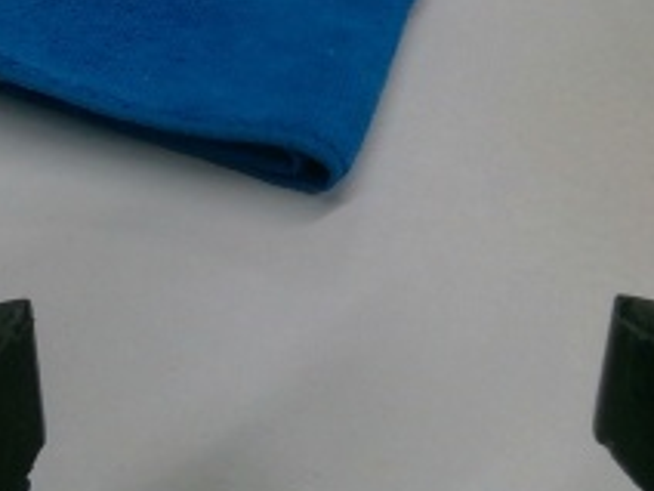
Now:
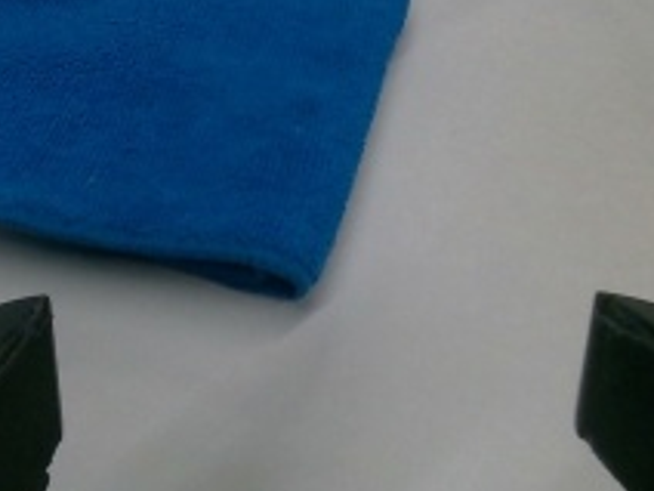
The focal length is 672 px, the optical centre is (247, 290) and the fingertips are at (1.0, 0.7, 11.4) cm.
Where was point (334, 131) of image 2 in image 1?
[363, 55]
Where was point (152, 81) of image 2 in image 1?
[200, 8]
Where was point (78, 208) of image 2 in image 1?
[136, 96]
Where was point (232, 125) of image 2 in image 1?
[272, 45]
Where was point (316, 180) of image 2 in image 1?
[348, 89]
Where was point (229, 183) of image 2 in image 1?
[271, 86]
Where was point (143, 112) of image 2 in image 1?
[191, 31]
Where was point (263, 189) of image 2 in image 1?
[302, 91]
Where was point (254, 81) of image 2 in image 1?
[291, 13]
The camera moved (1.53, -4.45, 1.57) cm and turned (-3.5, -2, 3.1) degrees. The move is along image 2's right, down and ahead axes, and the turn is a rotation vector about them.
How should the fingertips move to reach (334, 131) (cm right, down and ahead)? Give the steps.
Same point in image 1: (363, 55)
Lens distortion: small
Corrected for the turn = (363, 55) rotated by (3.5, 2, -3.1) degrees = (376, -1)
Parallax in y = -1 - 131 = -132 px
Pixels from centre = -1 - 290 = -291 px
Depth = (focal length * move down - pixels from centre * move ahead) / parallax = (672 * (-4.45) - (-291) * 1.57) / (-132) = (-2990.4 - (-456.87)) / (-132) = -2533.53 / (-132) = 19.2 cm
Right of the camera = (x - centre x) * depth / focal length = (334 - 247) * 19.2 / 672 = 2.5 cm
Down from the camera = (y - centre y) * depth / focal length = (131 - 290) * 19.2 / 672 = -4.5 cm
From the fingertips = (right, down, depth) - fingertips = (2.5, -4.5, 19.2) - (1.0, 0.7, 11.4) = (1.5, -5.2, 7.8) cm
Would the fingertips close on that exact spot? no
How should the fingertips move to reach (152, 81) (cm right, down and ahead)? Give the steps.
Same point in image 1: (200, 8)
Lens distortion: small
Corrected for the turn = (200, 8) rotated by (3.5, 2, -3.1) degrees = (206, -38)
Parallax in y = -38 - 81 = -119 px
Pixels from centre = -38 - 290 = -328 px
Depth = (focal length * move down - pixels from centre * move ahead) / parallax = (672 * (-4.45) - (-328) * 1.57) / (-119) = (-2990.4 - (-514.96)) / (-119) = -2475.44 / (-119) = 20.8 cm
Right of the camera = (x - centre x) * depth / focal length = (152 - 247) * 20.8 / 672 = -2.9 cm
Down from the camera = (y - centre y) * depth / focal length = (81 - 290) * 20.8 / 672 = -6.5 cm
From the fingertips = (right, down, depth) - fingertips = (-2.9, -6.5, 20.8) - (1.0, 0.7, 11.4) = (-3.9, -7.2, 9.4) cm
Would the fingertips close on that exact spot? no
